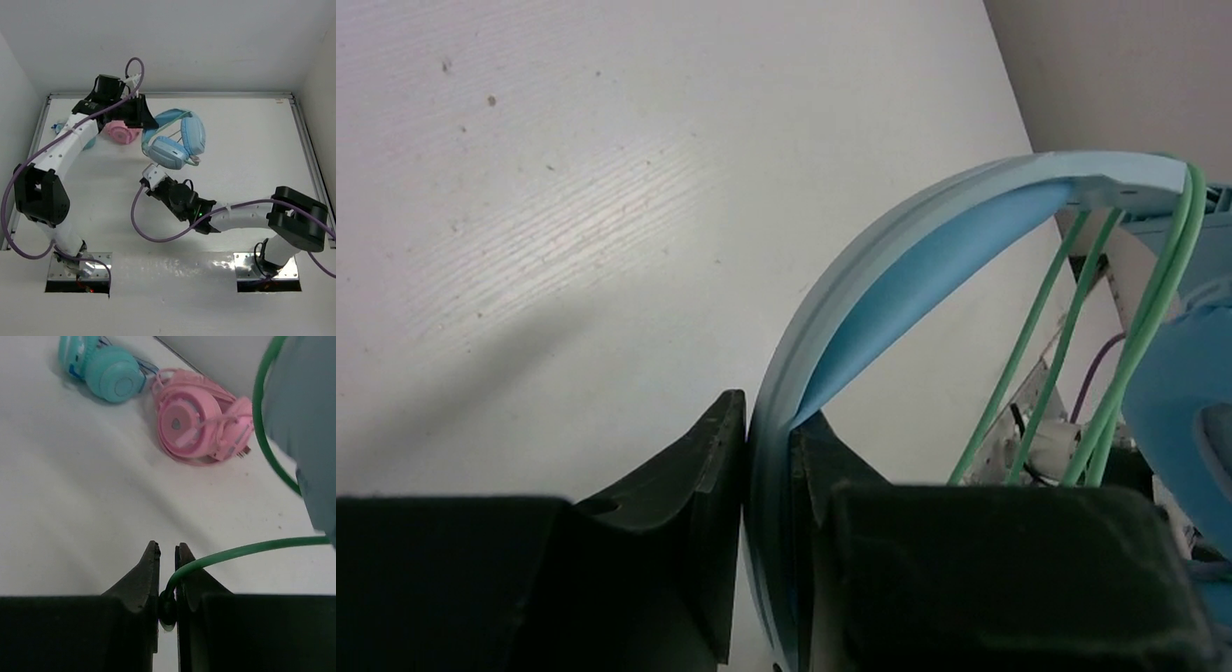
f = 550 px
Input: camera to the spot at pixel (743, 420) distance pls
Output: ~13.2 cm
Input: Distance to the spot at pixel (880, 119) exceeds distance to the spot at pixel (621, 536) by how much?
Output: ~46.6 cm
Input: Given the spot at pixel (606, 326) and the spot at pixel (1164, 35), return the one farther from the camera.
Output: The spot at pixel (1164, 35)
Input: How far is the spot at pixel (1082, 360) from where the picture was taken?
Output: ~72.9 cm
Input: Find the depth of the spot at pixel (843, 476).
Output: ~8.8 cm
